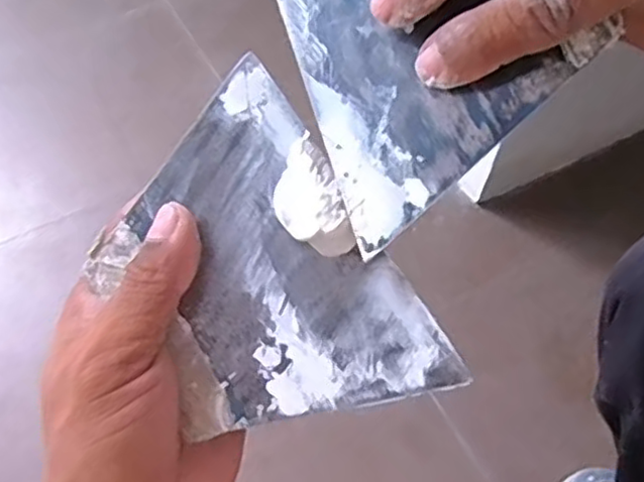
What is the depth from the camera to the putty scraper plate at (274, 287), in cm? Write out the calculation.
Edges: (246, 53), (469, 383)
Actual size parallel to the image plane: about 14.5 cm
Apparent size = sqrt((469 - 246)^2 + (383 - 53)^2) = 398 px
Focal length: about 690 px
Depth = focal length * actual size / apparent size = 690 * 14.5 / 398 = 25.1 cm
